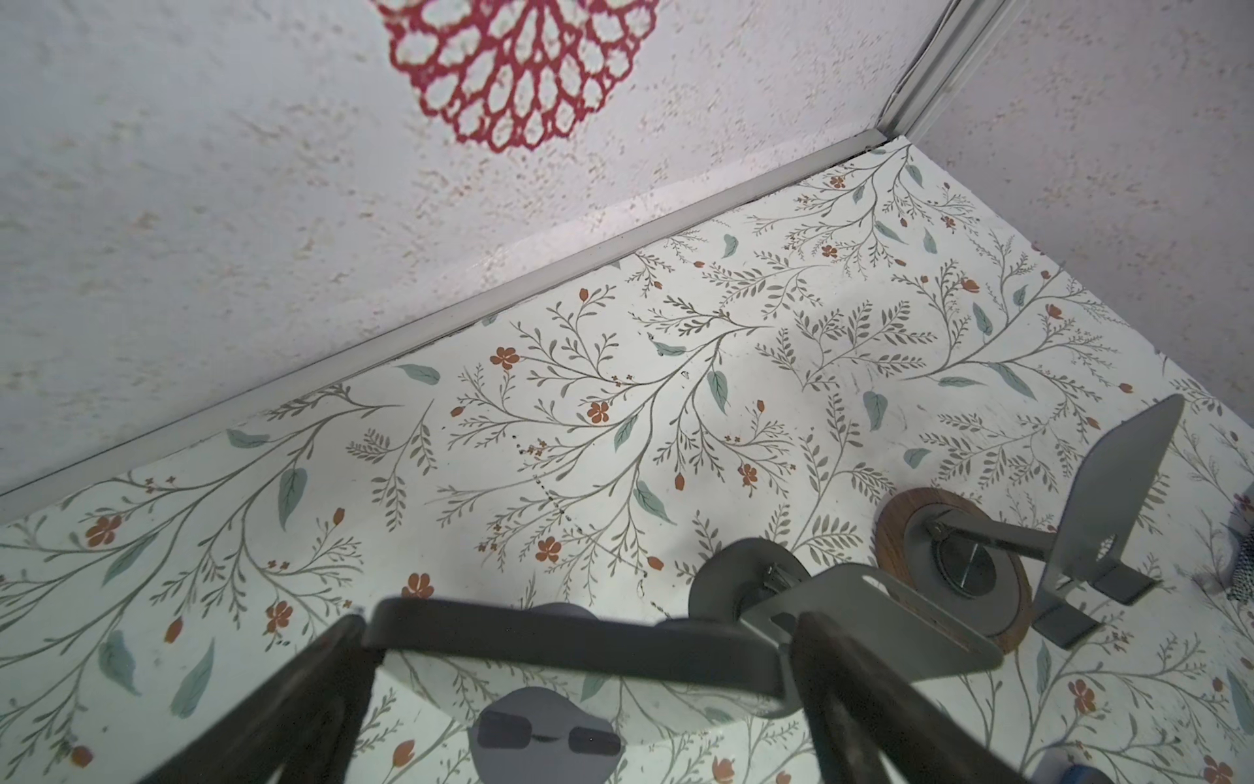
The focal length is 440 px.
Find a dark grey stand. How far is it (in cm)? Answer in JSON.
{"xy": [739, 589], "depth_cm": 24.8}
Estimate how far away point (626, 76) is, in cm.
28.0
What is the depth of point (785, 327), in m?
0.33
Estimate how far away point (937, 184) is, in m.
0.42
